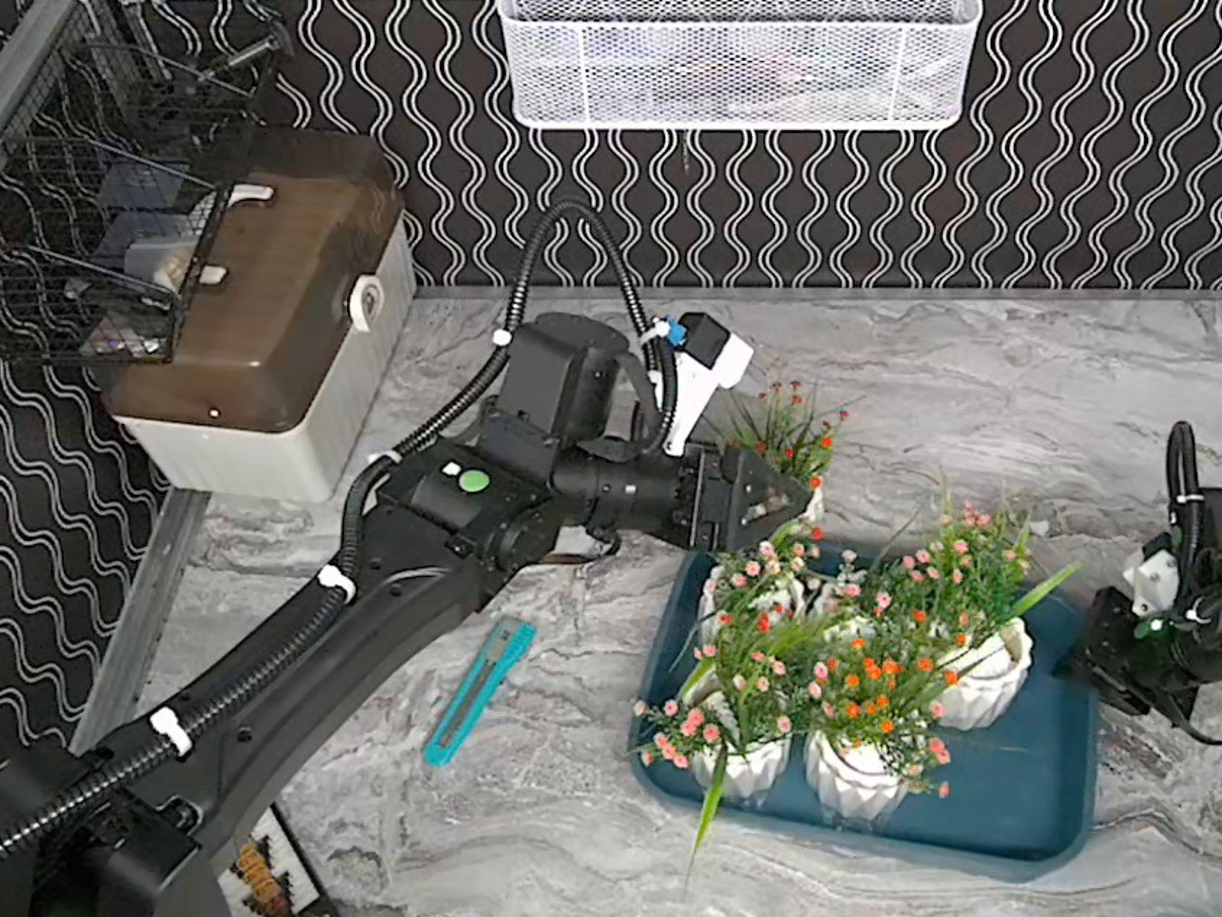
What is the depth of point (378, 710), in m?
0.920
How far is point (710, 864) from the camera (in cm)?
84.4
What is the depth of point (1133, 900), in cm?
82.7
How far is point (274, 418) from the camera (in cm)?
94.3
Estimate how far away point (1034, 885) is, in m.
0.825
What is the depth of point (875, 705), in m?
0.751
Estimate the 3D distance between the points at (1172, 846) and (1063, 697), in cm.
13.5
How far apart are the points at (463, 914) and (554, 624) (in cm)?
24.8
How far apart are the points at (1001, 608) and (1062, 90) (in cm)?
53.4
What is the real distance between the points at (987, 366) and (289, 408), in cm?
70.7
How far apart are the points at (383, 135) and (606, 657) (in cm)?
58.0
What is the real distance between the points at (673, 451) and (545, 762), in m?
0.358
